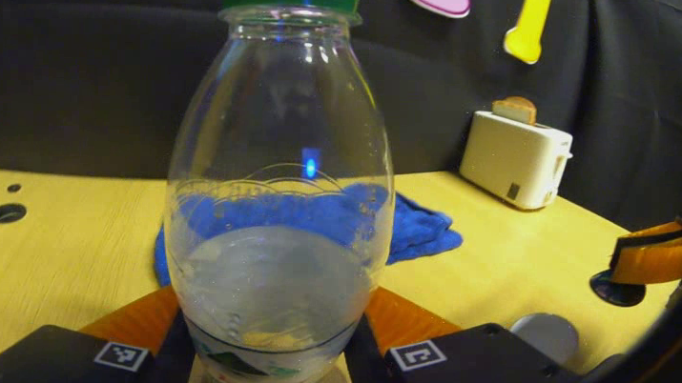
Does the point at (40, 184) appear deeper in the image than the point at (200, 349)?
Yep

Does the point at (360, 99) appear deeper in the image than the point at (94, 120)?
Nope

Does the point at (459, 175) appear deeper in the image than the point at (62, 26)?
Yep

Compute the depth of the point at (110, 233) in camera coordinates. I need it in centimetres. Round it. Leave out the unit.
26

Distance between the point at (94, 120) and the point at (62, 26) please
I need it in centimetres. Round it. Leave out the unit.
14

